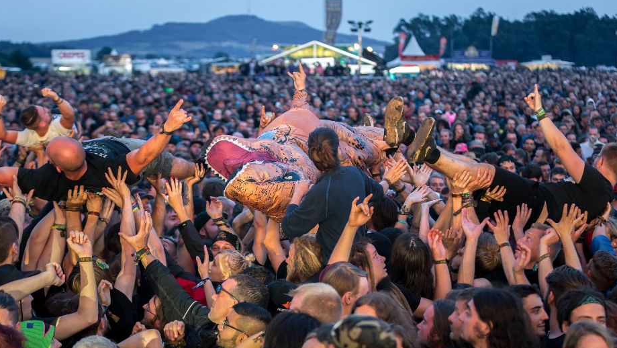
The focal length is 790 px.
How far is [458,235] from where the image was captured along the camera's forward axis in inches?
217

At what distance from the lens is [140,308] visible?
5496 millimetres

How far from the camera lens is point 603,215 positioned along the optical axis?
5.87 metres

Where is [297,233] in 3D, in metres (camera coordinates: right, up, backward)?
(-0.07, -0.39, -5.17)

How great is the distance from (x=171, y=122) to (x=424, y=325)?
2.42 m

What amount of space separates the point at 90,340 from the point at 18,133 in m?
6.28

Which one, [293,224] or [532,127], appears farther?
[532,127]

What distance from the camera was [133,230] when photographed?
5.48 m

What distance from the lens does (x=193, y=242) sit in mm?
5742

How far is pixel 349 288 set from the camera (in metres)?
4.08

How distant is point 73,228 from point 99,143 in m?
0.85

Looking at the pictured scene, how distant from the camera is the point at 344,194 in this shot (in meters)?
5.14

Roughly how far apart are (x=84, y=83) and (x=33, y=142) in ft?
76.5

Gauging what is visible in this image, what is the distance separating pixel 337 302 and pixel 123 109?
1603 centimetres

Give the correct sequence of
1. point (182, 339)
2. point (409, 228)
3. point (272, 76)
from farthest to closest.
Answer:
point (272, 76), point (409, 228), point (182, 339)

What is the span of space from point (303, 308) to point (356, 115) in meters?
14.2

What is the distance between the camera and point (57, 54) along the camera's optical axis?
69.6 metres

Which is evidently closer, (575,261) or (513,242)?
(575,261)

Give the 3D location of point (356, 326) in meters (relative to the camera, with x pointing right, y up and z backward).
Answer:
(0.16, -0.52, -2.70)

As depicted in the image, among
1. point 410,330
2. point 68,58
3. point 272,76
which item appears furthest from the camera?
point 68,58

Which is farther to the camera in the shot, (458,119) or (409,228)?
(458,119)

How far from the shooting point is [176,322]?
4.35m

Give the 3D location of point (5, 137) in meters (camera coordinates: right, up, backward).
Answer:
(-3.56, 0.43, -9.31)
